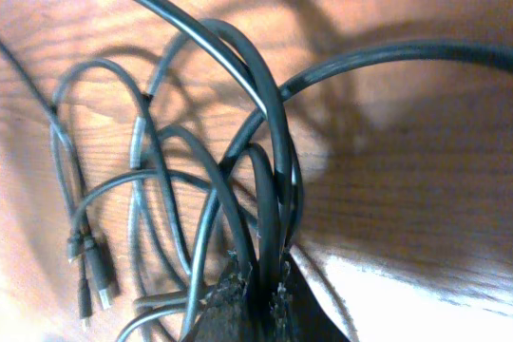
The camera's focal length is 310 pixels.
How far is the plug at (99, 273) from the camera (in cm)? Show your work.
Actual size ≈ 5.0 cm
Endpoints: (87, 235), (110, 306)
Apparent size = √((110 - 87)² + (306 - 235)²) = 75 px
Distance = focal length · actual size / apparent size = 310 · 5.0 / 75 = 20.7 cm
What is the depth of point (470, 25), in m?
0.076
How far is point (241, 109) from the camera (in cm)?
12.1
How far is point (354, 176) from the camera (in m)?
0.099
